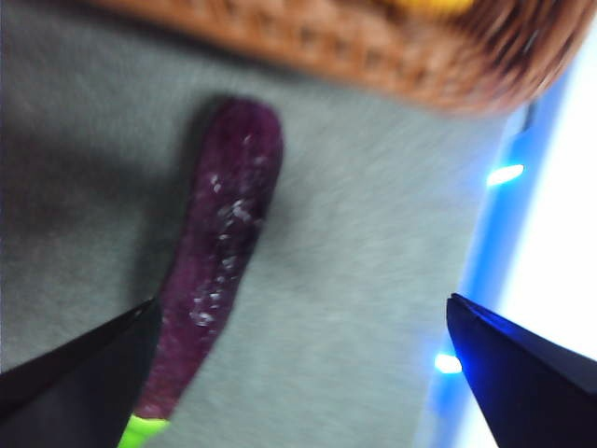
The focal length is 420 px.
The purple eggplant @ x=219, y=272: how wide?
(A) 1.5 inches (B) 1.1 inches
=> (B)
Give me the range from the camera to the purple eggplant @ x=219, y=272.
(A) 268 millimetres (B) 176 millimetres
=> (B)
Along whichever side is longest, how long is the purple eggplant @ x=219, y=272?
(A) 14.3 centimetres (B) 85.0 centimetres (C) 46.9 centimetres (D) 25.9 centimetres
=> (A)
